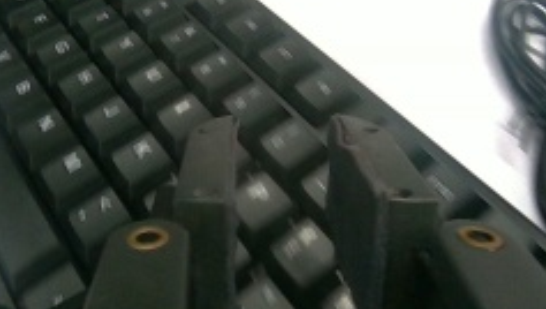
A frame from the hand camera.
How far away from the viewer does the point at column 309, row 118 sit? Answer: approximately 6.2 inches
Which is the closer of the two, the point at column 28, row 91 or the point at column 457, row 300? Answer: the point at column 457, row 300
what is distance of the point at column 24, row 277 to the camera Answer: approximately 5.0 inches
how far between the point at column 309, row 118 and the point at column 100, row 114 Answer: approximately 2.6 inches
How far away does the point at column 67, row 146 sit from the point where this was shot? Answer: approximately 5.9 inches
